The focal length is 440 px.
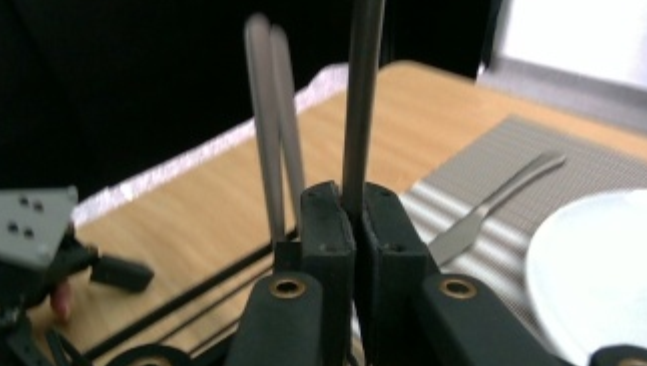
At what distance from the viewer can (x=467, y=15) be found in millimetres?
1333

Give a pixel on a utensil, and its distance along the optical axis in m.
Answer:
[361, 85], 0.082 m

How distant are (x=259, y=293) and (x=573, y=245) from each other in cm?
30.2

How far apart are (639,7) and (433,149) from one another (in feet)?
4.704

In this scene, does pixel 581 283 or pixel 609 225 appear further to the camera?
pixel 609 225

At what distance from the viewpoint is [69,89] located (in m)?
0.986

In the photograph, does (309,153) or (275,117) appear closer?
(275,117)

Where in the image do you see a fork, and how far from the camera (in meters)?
(495, 201), 0.357 meters

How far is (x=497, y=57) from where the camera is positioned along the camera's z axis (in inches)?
73.08

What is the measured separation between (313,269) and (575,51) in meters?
1.862

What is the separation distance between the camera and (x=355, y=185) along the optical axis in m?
0.092

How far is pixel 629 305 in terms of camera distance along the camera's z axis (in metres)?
0.272

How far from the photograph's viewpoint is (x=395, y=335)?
7.9 cm

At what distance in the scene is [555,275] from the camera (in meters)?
0.288

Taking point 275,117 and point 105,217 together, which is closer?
point 275,117

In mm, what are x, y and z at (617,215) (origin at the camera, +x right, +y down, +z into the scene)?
(214, 24, 322)

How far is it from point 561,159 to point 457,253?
0.499 feet

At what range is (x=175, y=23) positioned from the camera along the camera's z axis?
108.1 cm

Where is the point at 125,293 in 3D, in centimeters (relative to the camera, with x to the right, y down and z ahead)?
(-15.3, 8.5, 32.7)
